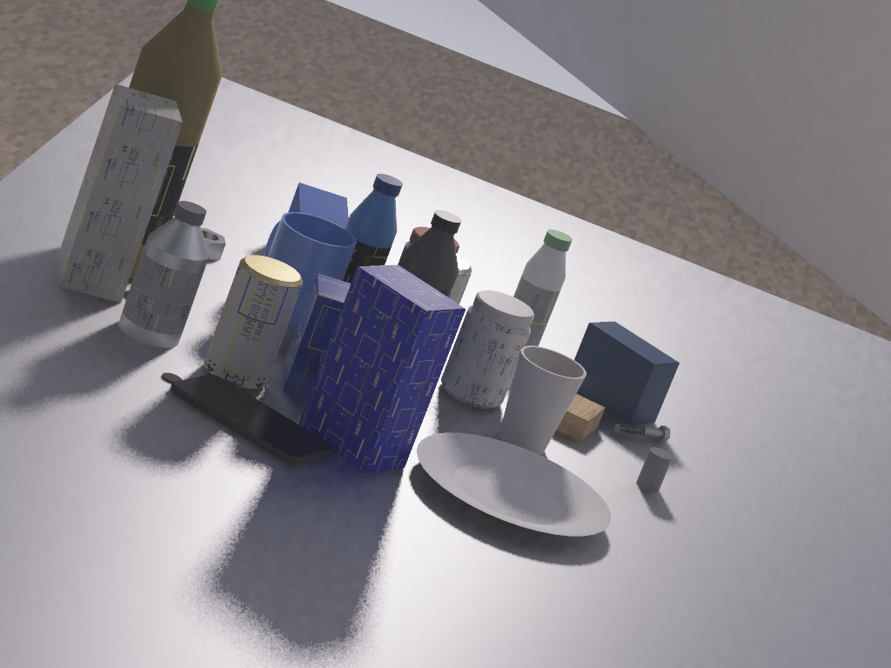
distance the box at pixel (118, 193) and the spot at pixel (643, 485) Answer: Best guess: 0.62 m.
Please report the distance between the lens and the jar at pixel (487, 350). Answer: It's about 3.08 m away.
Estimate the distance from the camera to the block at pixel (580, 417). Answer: I'd say 3.12 m.
